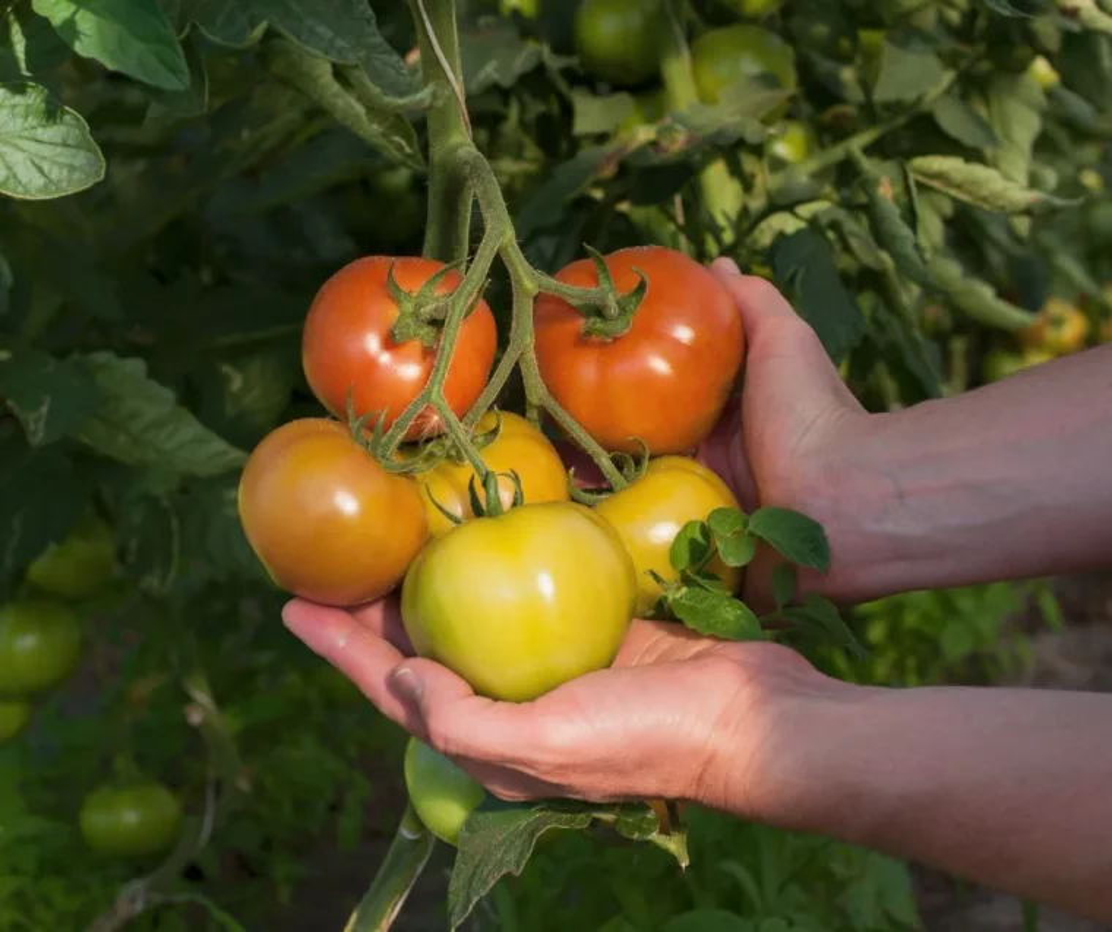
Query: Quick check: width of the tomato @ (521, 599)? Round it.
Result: 3 inches
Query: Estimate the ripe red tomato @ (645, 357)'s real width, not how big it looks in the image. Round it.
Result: 3 inches
